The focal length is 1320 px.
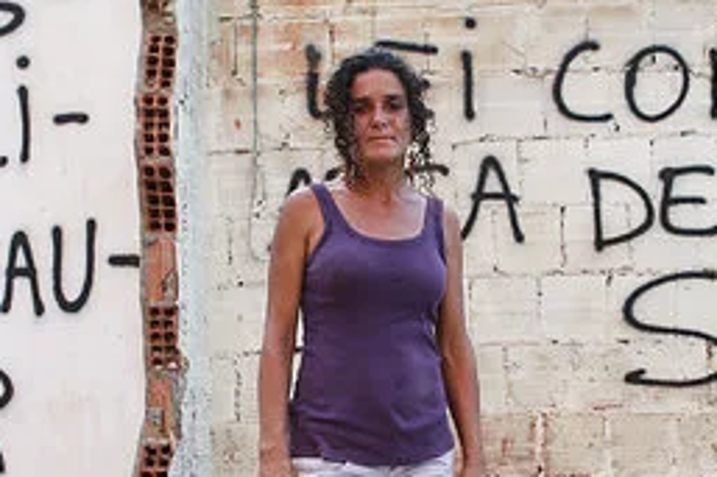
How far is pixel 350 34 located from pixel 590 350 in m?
1.59

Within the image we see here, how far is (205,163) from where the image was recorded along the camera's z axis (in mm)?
5352

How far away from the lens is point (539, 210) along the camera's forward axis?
5.29 meters

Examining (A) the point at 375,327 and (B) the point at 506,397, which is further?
(B) the point at 506,397

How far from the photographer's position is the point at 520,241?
5.28 meters

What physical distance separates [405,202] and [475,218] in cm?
202

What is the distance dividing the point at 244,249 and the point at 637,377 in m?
1.65

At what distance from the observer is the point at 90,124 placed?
501cm

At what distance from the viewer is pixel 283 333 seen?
10.4 feet

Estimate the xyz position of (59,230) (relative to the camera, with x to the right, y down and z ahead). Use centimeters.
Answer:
(-112, -3, 497)

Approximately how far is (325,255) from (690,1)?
283 cm

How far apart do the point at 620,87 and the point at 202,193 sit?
172 centimetres

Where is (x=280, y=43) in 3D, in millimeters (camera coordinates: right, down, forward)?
(-314, -781, 5413)

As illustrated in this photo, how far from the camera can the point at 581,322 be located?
17.1ft

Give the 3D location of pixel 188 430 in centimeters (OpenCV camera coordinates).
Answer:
(-63, 72, 488)

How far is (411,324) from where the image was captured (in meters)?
3.19

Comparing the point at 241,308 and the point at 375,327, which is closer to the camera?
the point at 375,327

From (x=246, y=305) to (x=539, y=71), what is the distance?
4.91 feet

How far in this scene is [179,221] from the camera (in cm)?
487

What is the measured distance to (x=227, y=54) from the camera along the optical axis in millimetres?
5431
